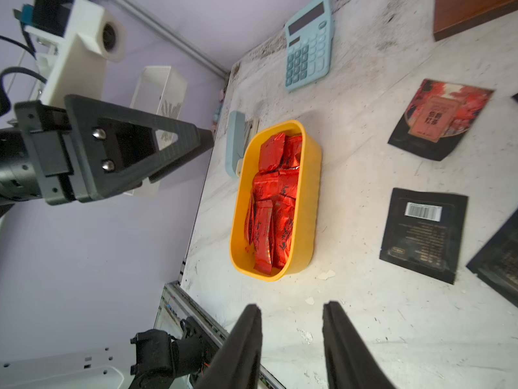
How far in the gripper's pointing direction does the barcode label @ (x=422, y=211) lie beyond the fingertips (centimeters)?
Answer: 15.9 cm
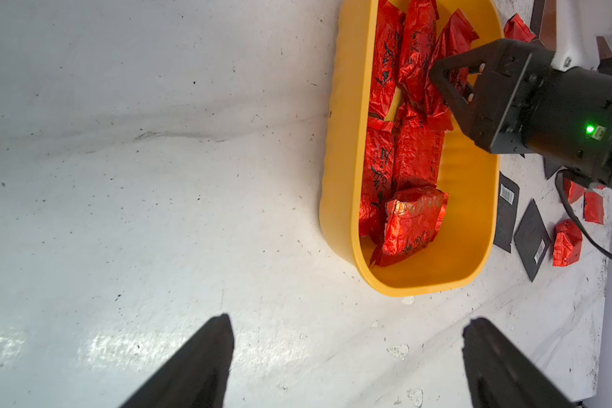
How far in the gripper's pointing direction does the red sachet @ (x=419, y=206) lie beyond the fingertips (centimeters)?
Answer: 14.7 cm
